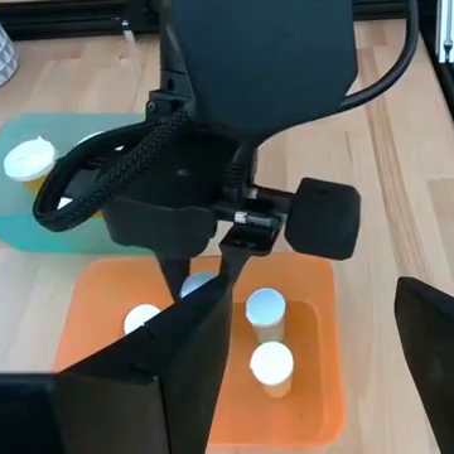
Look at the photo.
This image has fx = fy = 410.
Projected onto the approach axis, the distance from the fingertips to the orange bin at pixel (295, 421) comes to 14 centimetres.
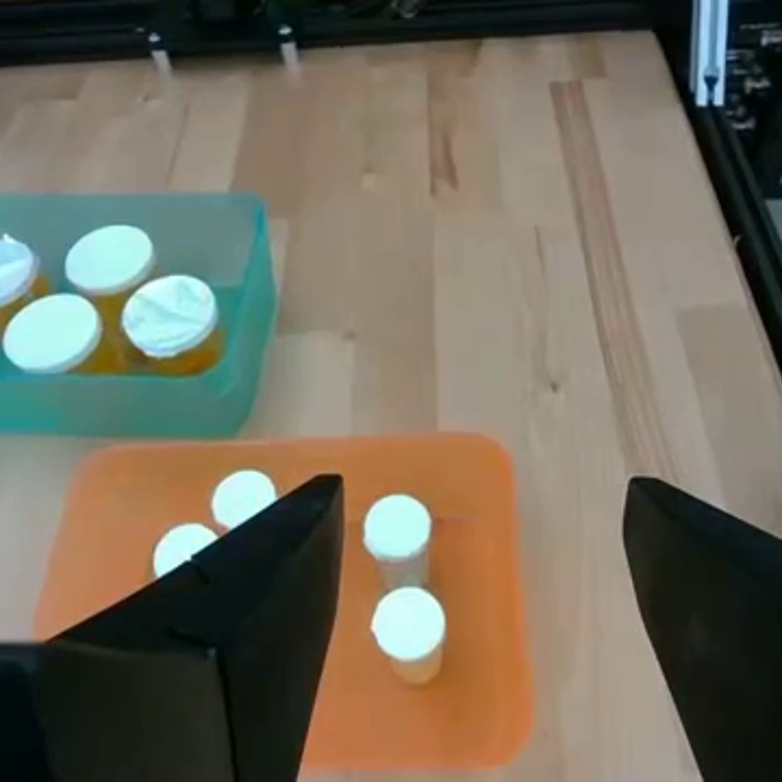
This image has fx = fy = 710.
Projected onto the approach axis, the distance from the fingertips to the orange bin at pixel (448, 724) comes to 14 centimetres.
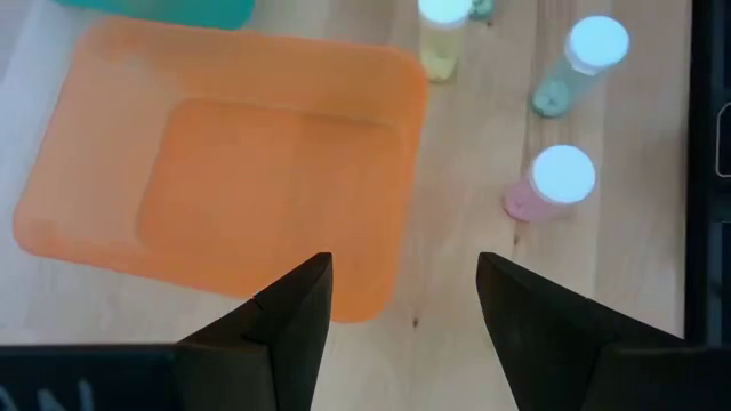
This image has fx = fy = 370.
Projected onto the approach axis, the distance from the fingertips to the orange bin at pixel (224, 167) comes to 14 centimetres.
